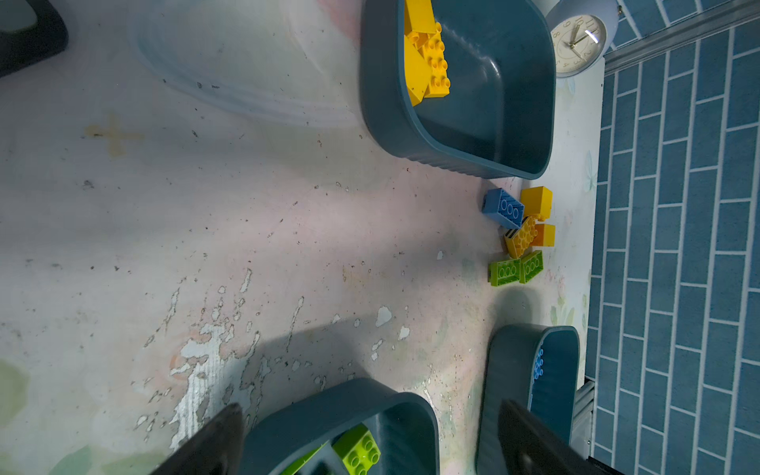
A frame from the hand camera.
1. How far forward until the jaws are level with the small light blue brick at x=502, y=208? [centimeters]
Estimated 28.0 cm.
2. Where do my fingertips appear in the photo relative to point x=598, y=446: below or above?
The fingertips appear above point x=598, y=446 in the photo.
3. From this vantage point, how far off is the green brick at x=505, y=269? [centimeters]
Roughly 38.5 cm from the viewpoint.
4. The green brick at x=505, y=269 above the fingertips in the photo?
Yes.
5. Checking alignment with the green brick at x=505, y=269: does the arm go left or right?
right
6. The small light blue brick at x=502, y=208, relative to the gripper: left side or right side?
From what I can see, right.
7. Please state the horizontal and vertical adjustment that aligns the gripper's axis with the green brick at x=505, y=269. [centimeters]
The gripper should go 19.8 cm to the right and 10.1 cm down.
